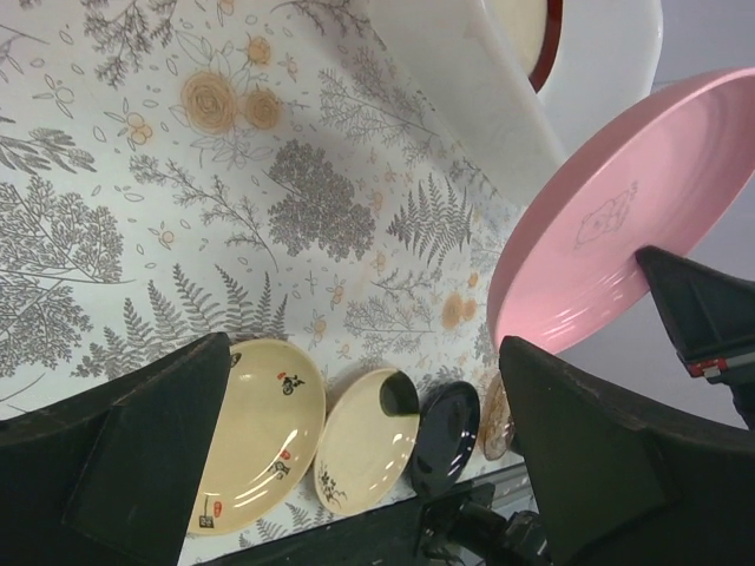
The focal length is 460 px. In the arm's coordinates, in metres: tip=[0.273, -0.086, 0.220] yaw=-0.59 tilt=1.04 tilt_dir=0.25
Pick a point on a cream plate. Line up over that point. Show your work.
Cream plate: at (366, 447)
Where the gripper would land: (117, 276)
Offset right in the image ≈ 0.225 m
Offset up in the image ≈ -0.205 m
Image right, in the arm's axes = (cos(yaw), sin(yaw)) = (cos(-0.59), sin(-0.59)) = (0.831, -0.556)
Image up, in the arm's axes = (-sin(yaw), cos(yaw)) = (0.556, 0.831)
Move = offset right × image right + offset up × image up = 0.225 × (0.831, -0.556) + (-0.205) × (0.556, 0.831) = (0.073, -0.295) m
New position = tip + move = (0.273, -0.086) + (0.073, -0.295) = (0.346, -0.381) m
Length of the move = √(0.073² + (-0.295)²) = 0.304 m
Lined up before moving (within 0.02 m)? 0.304 ≥ 0.02, so no
